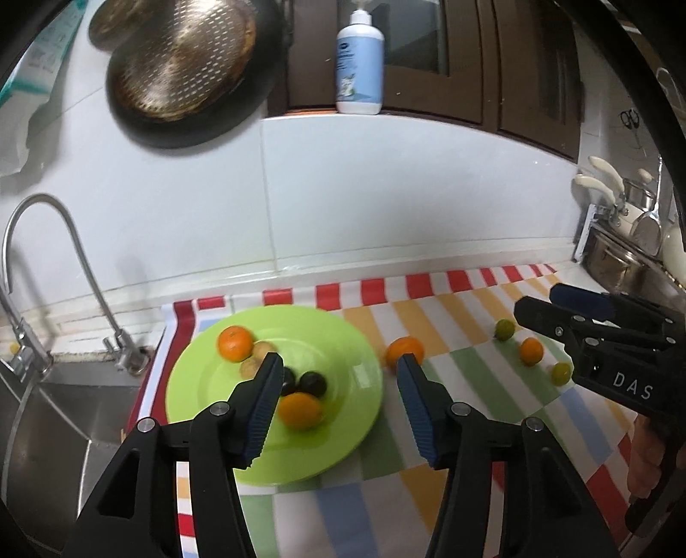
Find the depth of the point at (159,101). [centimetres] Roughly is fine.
17 cm
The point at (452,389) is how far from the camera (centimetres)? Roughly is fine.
24 cm
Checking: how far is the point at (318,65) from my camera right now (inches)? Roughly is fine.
10 in
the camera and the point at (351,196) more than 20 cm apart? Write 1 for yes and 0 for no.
1
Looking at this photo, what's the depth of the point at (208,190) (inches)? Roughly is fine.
11 in
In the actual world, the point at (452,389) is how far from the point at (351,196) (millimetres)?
256 mm
